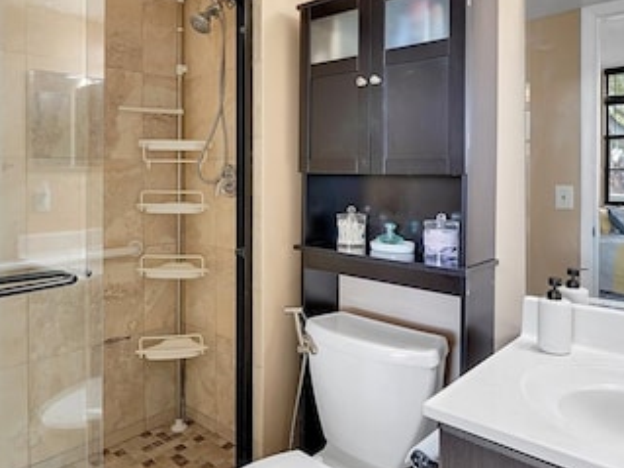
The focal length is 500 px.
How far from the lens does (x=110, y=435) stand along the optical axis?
2372mm

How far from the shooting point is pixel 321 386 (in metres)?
1.69

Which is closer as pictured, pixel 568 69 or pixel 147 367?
pixel 568 69

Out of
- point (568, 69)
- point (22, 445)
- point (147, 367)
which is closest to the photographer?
point (568, 69)

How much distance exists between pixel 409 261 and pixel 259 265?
55 centimetres

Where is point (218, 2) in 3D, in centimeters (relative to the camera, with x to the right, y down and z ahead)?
(-38, -94, 188)

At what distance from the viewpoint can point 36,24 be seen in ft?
5.04

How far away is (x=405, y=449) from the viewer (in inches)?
60.7

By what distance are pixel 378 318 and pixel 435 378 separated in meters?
0.36

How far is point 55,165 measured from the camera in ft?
5.41

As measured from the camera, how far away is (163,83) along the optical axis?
93.8 inches

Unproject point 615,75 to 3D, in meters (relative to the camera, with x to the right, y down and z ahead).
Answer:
(0.81, -0.43, 1.32)

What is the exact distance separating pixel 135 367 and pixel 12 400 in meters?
0.70

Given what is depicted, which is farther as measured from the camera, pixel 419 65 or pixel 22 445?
pixel 22 445

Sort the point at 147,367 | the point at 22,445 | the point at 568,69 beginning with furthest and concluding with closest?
the point at 147,367, the point at 22,445, the point at 568,69

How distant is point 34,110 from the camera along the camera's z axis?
5.18 ft

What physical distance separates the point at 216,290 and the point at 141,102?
97 cm

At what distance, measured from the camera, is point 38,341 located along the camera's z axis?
5.79 feet

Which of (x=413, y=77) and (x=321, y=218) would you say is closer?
(x=413, y=77)

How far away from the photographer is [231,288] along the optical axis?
7.17 ft

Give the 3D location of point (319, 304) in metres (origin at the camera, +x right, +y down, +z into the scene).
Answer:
(0.02, 0.25, 1.93)

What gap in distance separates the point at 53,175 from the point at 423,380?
1357 millimetres

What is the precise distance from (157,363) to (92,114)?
1338 millimetres
